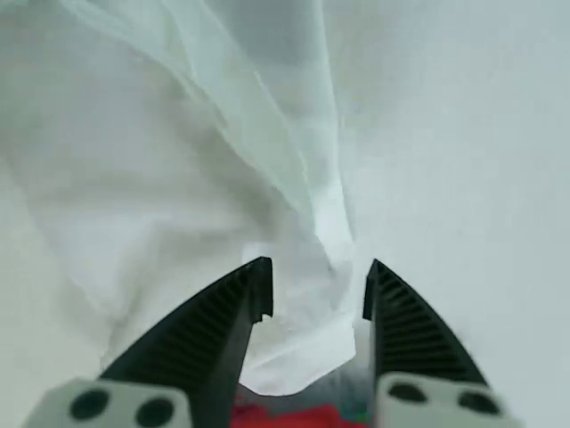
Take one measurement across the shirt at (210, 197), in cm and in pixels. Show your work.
Physical size ≈ 12.2 cm
Opposite edges: (24, 197), (344, 197)
Size in pixels = 344 − 24 = 320 px
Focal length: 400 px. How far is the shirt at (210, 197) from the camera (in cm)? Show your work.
Distance from the camera = focal length × physical size / size in pixels = 400 × 12.2 / 320 = 15.2 cm
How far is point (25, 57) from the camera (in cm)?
13.3
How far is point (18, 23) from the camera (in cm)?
12.9
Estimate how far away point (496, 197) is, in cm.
18.1
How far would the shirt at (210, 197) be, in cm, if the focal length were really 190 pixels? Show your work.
Distance from the camera = focal length × physical size / size in pixels = 190 × 12.2 / 320 = 7.2 cm
